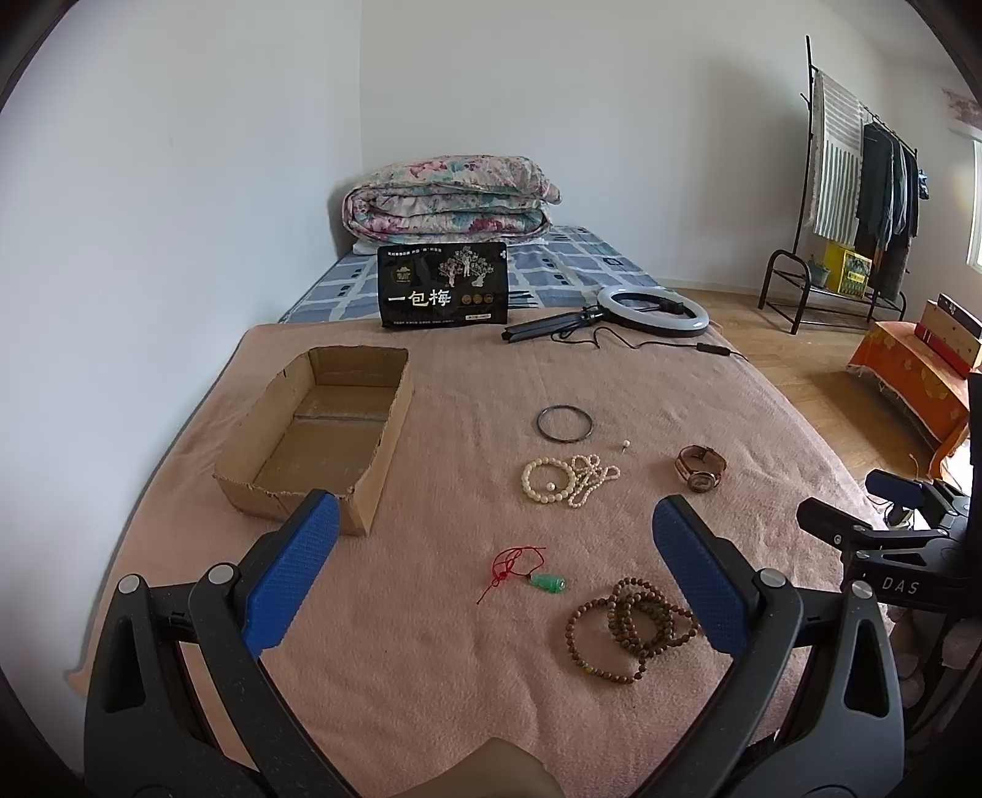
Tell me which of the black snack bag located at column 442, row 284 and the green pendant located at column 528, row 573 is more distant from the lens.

The black snack bag.

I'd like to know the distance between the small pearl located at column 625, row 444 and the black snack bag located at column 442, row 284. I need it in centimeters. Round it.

42 centimeters.

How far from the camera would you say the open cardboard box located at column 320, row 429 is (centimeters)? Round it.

44 centimeters.

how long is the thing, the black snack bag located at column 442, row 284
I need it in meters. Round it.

0.24 meters.

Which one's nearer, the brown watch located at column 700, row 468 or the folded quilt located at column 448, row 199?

The brown watch.

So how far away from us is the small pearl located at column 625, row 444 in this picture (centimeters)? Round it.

43 centimeters.

